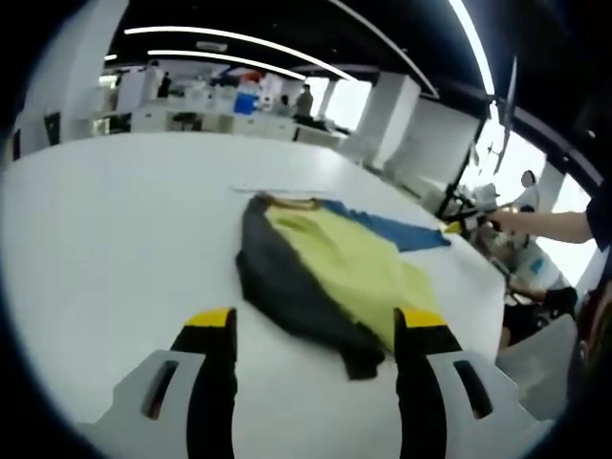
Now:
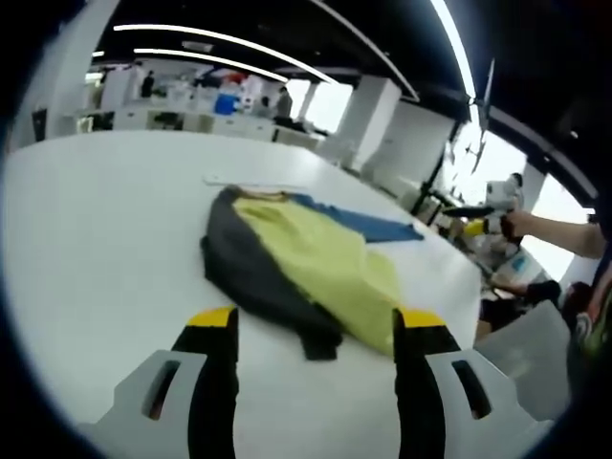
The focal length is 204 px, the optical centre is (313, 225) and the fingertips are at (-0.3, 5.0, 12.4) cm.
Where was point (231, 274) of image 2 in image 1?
[271, 294]
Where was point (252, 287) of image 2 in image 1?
[294, 308]
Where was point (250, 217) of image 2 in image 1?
[284, 228]
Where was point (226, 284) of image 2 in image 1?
[266, 305]
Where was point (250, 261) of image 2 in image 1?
[288, 278]
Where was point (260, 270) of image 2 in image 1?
[300, 287]
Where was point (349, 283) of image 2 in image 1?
[386, 298]
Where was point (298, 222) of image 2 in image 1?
[332, 232]
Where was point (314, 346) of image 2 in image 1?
[355, 365]
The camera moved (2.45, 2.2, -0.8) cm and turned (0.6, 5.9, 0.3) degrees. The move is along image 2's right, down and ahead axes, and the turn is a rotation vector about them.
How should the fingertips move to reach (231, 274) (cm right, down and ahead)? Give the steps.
Match in image 1: (271, 294)
Lens distortion: small
Corrected for the turn = (271, 294) rotated by (-0.6, -5.9, -0.3) degrees = (249, 299)
Parallax in y = 299 - 274 = 25 px
Pixels from centre = 299 - 225 = 74 px
Depth = (focal length * move down - pixels from centre * move ahead) / parallax = (204 * 2.2 - 74 * (-0.8)) / 25 = (448.8 - (-59.2)) / 25 = 508 / 25 = 20.3 cm
Right of the camera ~ -8.8 cm
Down from the camera ~ 5.4 cm
From the fingertips = (right, down, depth) - fingertips = (-8.8, 5.4, 20.3) - (-0.3, 5.0, 12.4) = (-8.5, 0.4, 7.9) cm
Would closing now pinch that exact spot? no
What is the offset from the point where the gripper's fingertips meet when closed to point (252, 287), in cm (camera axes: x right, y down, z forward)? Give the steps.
Match in image 1: (294, 308)
Lens distortion: small
Corrected for the turn = (294, 308) rotated by (-0.6, -5.9, -0.3) degrees = (273, 312)
Parallax in y = 312 - 287 = 25 px
Pixels from centre = 312 - 225 = 87 px
Depth = (focal length * move down - pixels from centre * move ahead) / parallax = (204 * 2.2 - 87 * (-0.8)) / 25 = (448.8 - (-69.6)) / 25 = 518.4 / 25 = 20.7 cm
Right of the camera ~ -6.6 cm
Down from the camera ~ 6.8 cm
From the fingertips = (right, down, depth) - fingertips = (-6.6, 6.8, 20.7) - (-0.3, 5.0, 12.4) = (-6.3, 1.8, 8.3) cm
Would closing now pinch that exact spot? no
